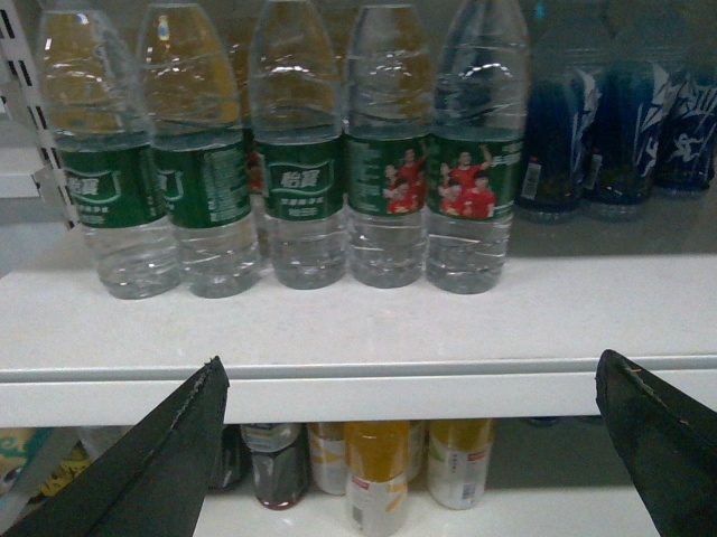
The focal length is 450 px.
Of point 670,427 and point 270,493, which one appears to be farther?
point 270,493

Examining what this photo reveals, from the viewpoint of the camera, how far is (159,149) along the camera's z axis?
28.9 cm

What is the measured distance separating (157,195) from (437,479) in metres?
0.391

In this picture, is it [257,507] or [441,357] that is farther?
[257,507]

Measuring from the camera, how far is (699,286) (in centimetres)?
35.3

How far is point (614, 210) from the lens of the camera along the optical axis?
1.516ft

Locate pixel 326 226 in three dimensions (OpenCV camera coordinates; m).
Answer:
(-0.031, -0.041, 0.334)

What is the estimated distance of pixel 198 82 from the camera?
27.9cm

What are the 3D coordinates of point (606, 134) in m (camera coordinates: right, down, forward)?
(0.234, -0.144, 0.437)

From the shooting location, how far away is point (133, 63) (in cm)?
28.1

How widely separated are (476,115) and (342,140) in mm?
93

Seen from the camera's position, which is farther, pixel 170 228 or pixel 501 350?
pixel 170 228

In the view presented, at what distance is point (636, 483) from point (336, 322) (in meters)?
0.243

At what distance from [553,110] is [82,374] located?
43.6 centimetres

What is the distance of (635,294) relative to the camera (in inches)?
13.54

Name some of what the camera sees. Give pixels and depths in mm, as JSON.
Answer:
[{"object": "white shelf", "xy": [359, 324], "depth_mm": 315}]

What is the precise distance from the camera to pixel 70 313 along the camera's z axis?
1.081ft

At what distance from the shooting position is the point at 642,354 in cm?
28.4
